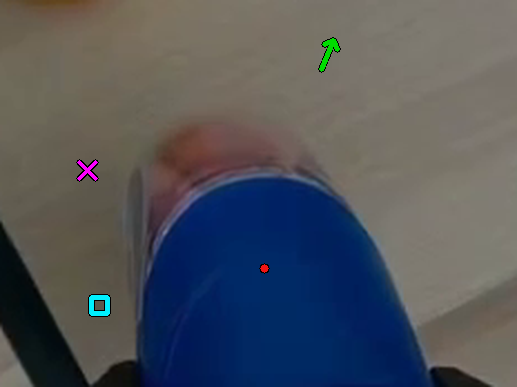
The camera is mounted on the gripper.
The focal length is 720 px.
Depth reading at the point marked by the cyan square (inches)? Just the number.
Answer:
7.3
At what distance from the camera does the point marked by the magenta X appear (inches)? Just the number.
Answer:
7.3
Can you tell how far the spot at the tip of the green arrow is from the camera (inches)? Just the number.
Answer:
7.6
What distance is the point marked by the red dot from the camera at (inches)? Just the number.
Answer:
4.0
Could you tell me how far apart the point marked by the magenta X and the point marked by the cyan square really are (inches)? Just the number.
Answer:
1.4
